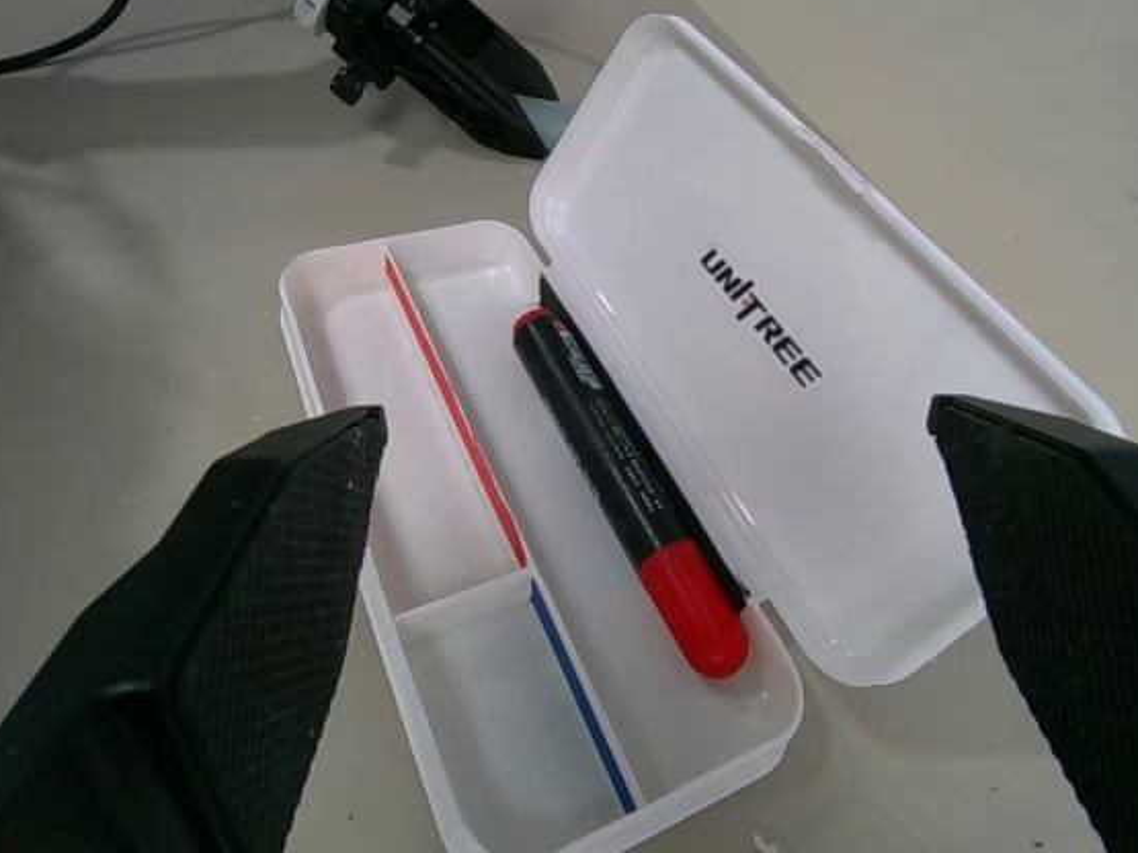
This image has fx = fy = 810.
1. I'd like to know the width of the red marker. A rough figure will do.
17 mm
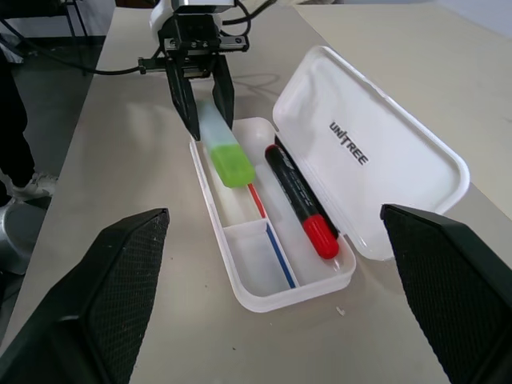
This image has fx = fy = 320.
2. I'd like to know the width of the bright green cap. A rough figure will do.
27 mm
